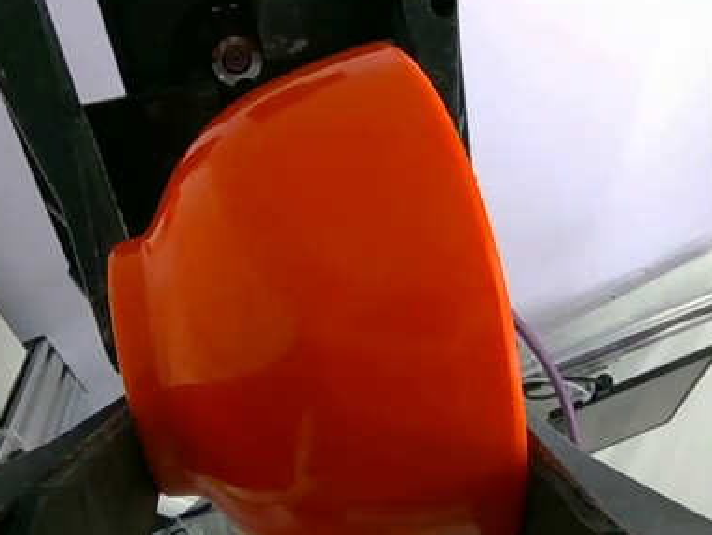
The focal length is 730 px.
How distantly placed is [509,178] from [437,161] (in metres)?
0.811

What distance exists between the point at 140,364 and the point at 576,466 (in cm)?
7.3

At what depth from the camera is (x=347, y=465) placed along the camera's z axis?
0.108m

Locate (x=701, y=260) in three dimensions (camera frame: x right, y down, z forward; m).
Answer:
(0.490, -0.010, 1.030)

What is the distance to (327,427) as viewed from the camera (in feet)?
0.352

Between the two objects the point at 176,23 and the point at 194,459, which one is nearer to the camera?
the point at 194,459

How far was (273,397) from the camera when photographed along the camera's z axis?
10.9 centimetres

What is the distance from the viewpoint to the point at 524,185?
90.5cm

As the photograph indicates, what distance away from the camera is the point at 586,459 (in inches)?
4.12

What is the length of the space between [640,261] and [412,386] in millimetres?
979

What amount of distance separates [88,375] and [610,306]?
706 millimetres

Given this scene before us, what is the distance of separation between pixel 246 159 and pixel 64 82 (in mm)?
102

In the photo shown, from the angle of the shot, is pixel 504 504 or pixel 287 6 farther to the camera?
pixel 287 6

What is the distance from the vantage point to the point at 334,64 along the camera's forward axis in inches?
5.02

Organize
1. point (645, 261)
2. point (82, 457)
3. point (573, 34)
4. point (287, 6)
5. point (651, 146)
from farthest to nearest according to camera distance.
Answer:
point (645, 261)
point (651, 146)
point (573, 34)
point (287, 6)
point (82, 457)

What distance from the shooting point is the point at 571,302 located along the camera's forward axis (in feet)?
3.311

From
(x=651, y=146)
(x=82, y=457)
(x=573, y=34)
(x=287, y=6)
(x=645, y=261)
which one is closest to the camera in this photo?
(x=82, y=457)

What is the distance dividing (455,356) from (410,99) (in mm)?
40

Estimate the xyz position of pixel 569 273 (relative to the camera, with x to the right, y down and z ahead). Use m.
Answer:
(0.288, 0.008, 0.984)

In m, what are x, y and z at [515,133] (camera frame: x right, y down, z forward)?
(0.187, -0.157, 0.869)

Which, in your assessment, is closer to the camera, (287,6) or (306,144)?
(306,144)

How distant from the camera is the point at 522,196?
91.3cm

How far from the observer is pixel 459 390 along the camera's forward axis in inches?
4.13
